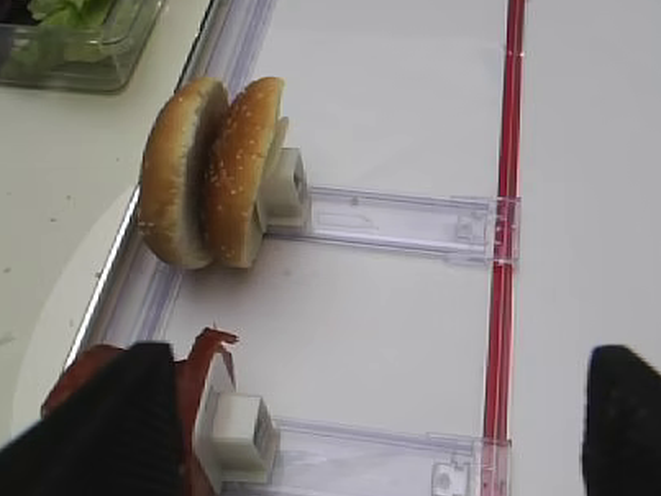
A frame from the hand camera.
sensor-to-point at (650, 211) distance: 40.4cm
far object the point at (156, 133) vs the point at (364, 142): the point at (364, 142)
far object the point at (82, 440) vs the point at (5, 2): the point at (5, 2)
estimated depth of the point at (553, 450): 34.3cm
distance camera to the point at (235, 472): 33.3cm
